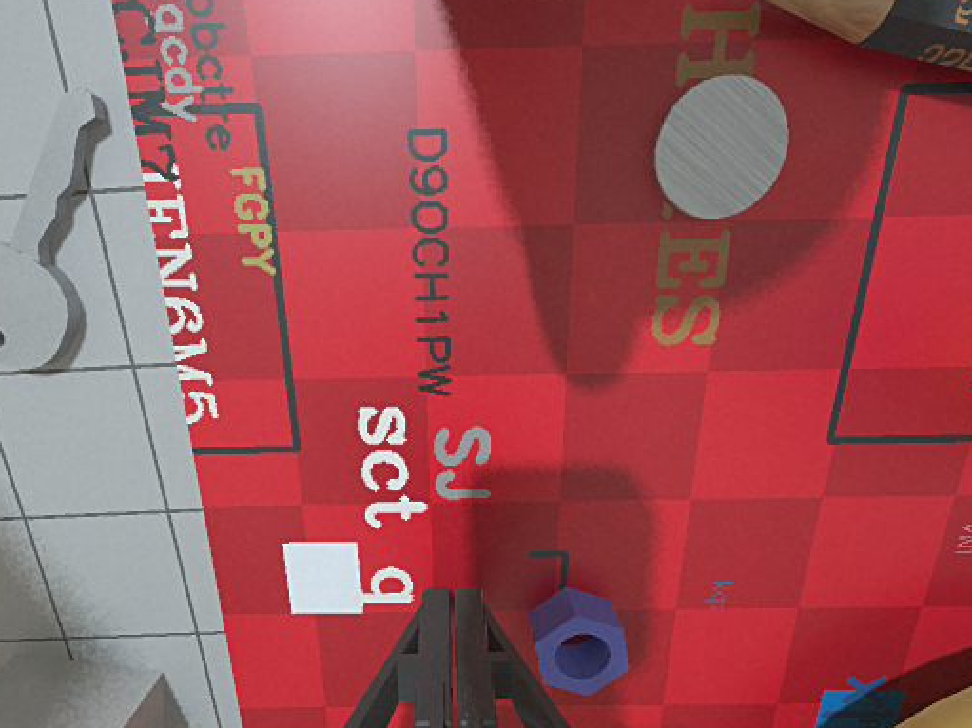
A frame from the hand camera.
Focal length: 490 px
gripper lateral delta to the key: Left 82 mm
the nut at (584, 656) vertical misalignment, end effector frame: Down 12 mm
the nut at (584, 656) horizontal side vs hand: Right
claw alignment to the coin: Right 47 mm, up 96 mm
